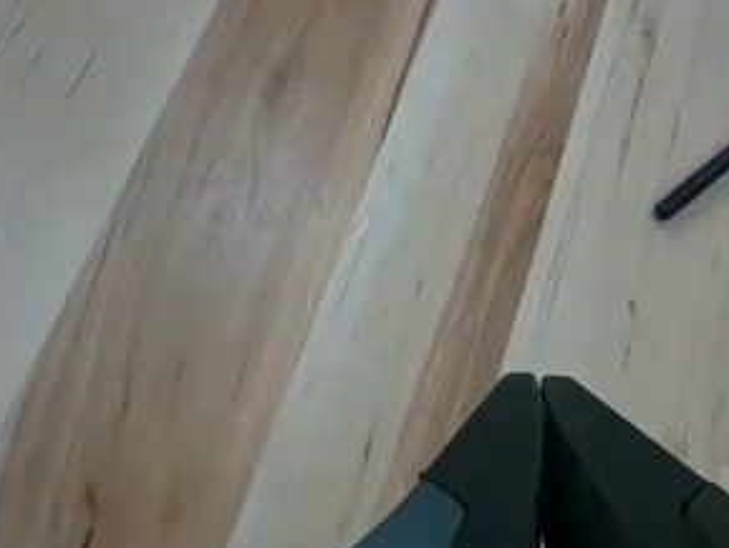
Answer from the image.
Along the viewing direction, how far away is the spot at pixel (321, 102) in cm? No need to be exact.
about 18 cm

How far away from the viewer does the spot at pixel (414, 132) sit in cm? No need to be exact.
about 19 cm

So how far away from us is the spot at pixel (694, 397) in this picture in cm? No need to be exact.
about 20 cm

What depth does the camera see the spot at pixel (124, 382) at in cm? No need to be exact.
about 16 cm

